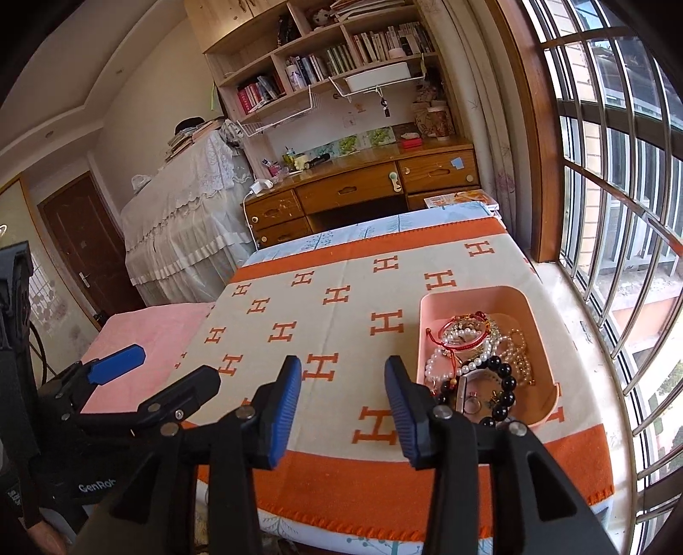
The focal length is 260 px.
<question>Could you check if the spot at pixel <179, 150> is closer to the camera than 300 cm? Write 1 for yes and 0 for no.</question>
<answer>1</answer>
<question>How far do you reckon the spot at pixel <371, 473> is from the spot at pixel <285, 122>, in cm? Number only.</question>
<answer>170</answer>
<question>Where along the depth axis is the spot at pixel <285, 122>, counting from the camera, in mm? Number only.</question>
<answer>1325</answer>
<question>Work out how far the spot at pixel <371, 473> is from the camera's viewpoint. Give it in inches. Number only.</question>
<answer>8</answer>
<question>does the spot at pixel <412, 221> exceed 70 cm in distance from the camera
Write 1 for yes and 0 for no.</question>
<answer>0</answer>
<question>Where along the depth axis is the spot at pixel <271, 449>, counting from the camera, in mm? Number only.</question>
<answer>64</answer>
